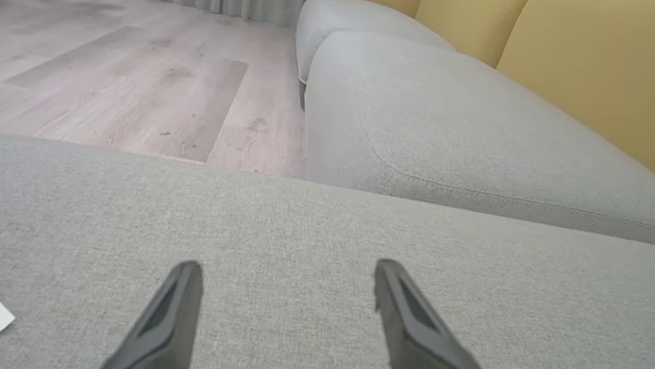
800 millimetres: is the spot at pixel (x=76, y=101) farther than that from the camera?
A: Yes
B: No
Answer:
A: Yes
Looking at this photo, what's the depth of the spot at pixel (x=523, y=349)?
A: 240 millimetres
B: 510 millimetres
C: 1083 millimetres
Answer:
A: 240 millimetres
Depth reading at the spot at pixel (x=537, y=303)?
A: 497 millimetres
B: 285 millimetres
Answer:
B: 285 millimetres
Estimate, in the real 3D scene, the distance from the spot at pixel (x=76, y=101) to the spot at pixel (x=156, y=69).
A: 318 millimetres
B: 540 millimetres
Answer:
B: 540 millimetres
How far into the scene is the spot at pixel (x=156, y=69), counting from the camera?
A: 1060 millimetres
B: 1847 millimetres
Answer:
B: 1847 millimetres
